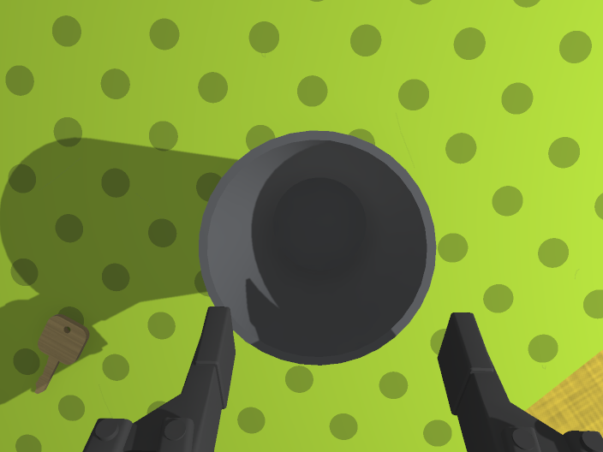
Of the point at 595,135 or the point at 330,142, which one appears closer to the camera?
the point at 330,142

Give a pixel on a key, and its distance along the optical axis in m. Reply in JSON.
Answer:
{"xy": [60, 346], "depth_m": 0.255}

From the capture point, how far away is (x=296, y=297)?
201 mm

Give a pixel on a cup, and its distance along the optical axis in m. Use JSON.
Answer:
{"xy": [318, 247], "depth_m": 0.241}

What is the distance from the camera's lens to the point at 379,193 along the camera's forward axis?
0.19 m

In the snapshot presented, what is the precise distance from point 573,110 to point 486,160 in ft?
0.16

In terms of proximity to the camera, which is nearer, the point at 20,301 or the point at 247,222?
the point at 247,222

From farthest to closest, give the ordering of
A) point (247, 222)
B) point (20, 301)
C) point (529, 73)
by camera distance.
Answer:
point (20, 301)
point (529, 73)
point (247, 222)

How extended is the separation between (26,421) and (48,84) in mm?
195

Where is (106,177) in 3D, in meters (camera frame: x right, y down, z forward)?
(-0.107, -0.027, 0.247)

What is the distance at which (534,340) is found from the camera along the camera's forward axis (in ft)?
0.80

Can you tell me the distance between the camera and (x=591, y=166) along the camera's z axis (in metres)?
0.23

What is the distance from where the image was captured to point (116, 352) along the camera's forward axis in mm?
257

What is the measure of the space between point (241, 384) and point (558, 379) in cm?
17.5

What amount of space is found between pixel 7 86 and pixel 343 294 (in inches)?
8.35

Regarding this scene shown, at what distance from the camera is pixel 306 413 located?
25.5 centimetres

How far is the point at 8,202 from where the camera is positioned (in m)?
0.25

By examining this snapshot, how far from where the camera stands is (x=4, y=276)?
0.26 m

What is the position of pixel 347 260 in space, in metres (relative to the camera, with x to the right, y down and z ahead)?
(0.025, 0.019, 0.241)
